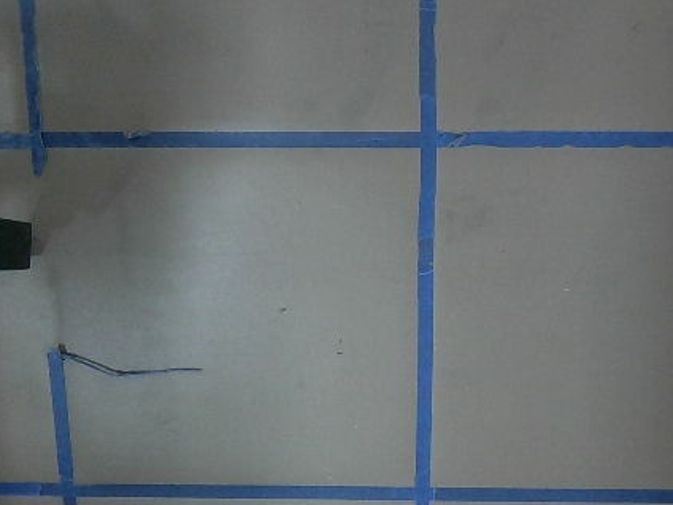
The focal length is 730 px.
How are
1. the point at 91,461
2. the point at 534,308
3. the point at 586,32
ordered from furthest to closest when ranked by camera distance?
1. the point at 91,461
2. the point at 534,308
3. the point at 586,32

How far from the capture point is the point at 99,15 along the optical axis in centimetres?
46.7

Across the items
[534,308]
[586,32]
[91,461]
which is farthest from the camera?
[91,461]

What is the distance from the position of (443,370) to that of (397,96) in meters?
0.18

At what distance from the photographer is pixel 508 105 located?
17.75 inches

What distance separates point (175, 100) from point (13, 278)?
161 mm

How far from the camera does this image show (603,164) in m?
0.45

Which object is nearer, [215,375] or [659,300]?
[659,300]

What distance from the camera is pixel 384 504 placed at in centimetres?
50.4

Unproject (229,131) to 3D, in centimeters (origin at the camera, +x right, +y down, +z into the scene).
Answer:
(-6.7, -7.6, 47.2)

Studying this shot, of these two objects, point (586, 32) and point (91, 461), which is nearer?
point (586, 32)

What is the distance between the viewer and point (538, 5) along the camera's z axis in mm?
439

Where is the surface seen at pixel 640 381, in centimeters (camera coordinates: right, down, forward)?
(20.2, 8.6, 47.2)

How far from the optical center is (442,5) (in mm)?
445

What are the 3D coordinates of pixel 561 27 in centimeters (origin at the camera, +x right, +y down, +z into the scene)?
(13.6, -13.7, 44.0)

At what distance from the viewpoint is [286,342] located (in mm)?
492

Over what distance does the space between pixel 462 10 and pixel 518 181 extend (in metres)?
0.11

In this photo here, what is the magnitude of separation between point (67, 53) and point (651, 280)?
39.5 centimetres

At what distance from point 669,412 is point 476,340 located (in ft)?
0.46

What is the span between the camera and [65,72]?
0.48 m

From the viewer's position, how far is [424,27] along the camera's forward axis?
0.45 meters

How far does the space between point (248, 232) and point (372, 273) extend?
3.31 inches
